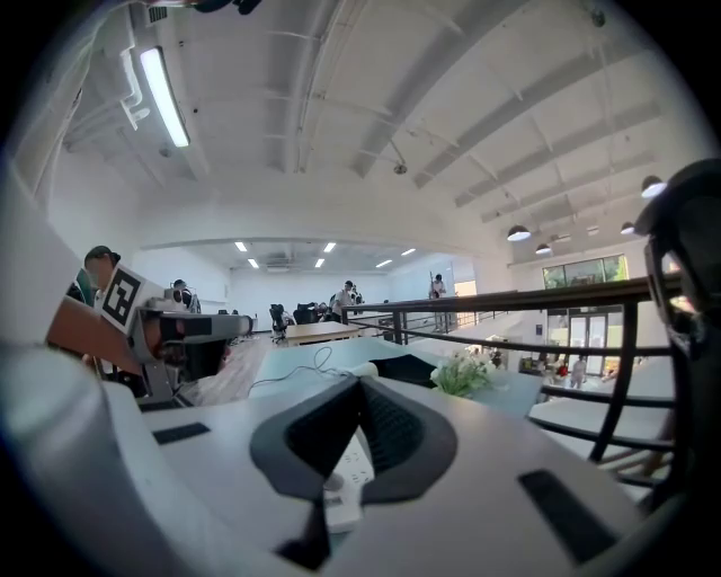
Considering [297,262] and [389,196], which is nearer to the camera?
[389,196]

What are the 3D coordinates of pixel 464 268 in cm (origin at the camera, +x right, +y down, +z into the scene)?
(310.7, -64.3, 466.9)

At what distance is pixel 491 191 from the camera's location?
10.399ft

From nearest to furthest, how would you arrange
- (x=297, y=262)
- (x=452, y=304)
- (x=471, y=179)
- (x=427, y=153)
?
1. (x=452, y=304)
2. (x=427, y=153)
3. (x=471, y=179)
4. (x=297, y=262)

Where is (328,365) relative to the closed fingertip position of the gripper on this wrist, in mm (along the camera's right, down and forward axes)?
(-148, 298, 636)

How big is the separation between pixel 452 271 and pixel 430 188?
2423 millimetres

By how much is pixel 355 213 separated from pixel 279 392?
9.701ft

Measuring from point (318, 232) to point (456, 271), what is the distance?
4113 mm

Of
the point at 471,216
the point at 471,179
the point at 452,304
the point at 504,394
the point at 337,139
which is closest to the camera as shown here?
the point at 504,394

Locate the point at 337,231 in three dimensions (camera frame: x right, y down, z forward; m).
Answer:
(-0.408, -0.976, 2.736)

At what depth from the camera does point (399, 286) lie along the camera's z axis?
16.977 ft

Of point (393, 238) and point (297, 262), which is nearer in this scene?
point (393, 238)

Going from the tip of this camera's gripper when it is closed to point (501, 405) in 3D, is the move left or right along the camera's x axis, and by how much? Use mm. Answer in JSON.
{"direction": "right", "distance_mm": 355}

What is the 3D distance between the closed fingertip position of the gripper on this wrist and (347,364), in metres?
0.707

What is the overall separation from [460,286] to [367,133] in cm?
452.9

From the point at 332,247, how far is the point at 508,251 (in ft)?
20.753

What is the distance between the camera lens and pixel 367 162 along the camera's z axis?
8.703 ft

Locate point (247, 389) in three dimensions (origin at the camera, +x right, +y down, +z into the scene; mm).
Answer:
(-1507, 1308, 1802)

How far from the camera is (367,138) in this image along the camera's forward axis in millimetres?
2208

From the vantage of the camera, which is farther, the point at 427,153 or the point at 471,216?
the point at 471,216

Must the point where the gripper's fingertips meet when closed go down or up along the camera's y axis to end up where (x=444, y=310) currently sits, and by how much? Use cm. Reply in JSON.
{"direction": "down", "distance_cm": 7.0}

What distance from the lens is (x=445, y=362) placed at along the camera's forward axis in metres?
0.465

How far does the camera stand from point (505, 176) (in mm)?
2675

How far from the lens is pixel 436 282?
4220 mm

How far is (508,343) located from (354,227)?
2737mm

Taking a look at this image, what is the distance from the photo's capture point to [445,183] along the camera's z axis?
132.05 inches

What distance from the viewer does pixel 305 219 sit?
2.554m
